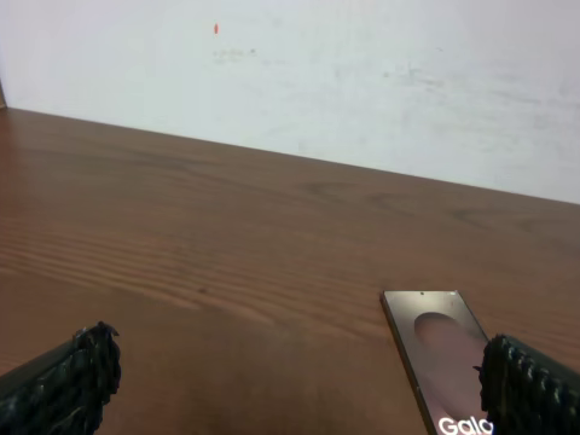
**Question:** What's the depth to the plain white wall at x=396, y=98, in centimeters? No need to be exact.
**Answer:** It's roughly 56 centimeters from the lens.

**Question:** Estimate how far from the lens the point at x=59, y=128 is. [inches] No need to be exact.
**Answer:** Approximately 24 inches.

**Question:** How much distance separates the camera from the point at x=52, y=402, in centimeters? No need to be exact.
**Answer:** That's 8 centimeters.

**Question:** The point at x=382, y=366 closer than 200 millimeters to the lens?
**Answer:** no

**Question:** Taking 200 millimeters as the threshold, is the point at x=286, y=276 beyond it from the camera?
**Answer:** yes

